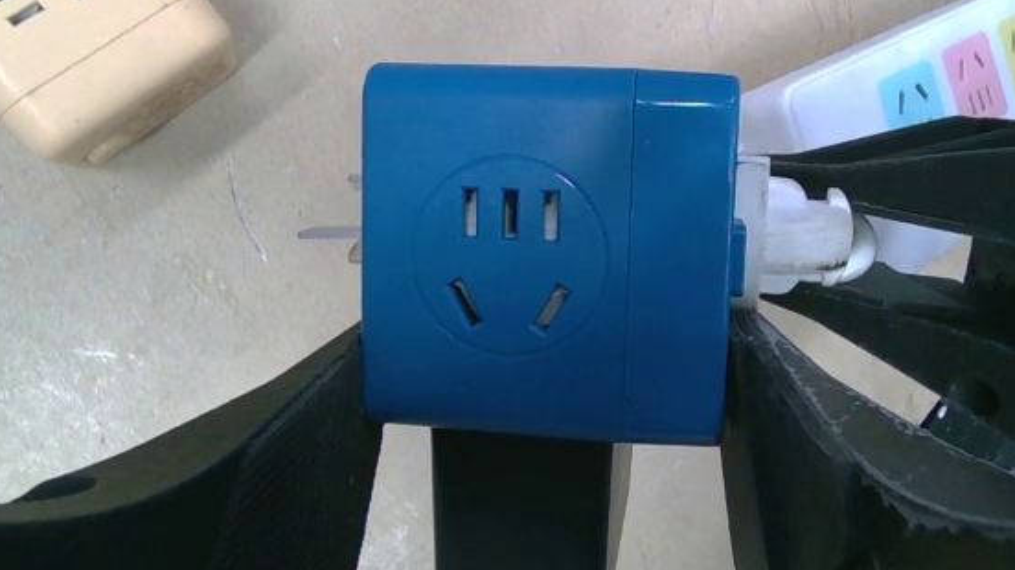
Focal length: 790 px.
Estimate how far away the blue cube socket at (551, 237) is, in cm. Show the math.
Real size: about 5.6 cm
Endpoints: (548, 435), (554, 69)
Size in pixels = sqrt((554 - 548)^2 + (435 - 69)^2) = 366 px
Distance = focal length * real size / size in pixels = 790 * 5.6 / 366 = 12.1 cm
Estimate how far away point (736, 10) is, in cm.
33.7
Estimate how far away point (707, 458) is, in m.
0.33
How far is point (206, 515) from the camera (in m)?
0.07
